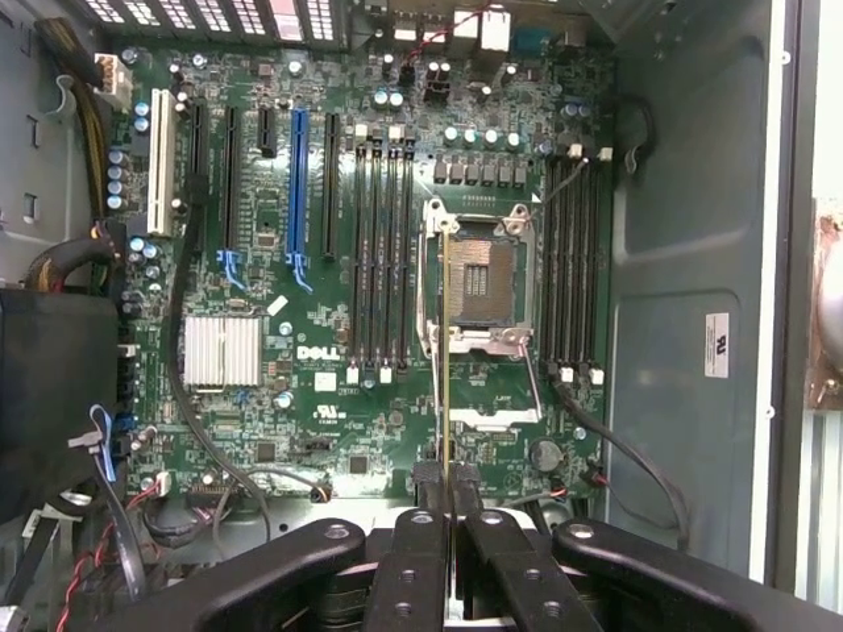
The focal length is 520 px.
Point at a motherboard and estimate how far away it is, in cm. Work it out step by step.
Pixel: (352, 161)
Opposite edges: (127, 268), (607, 274)
Size in the image = sqrt((607 - 127)^2 + (274 - 268)^2) = 480 px
Physical size: about 30.9 cm
Depth = focal length * physical size / size in the image = 520 * 30.9 / 480 = 33.5 cm
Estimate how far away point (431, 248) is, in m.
0.34
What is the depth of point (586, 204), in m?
0.34
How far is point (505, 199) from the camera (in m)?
0.34
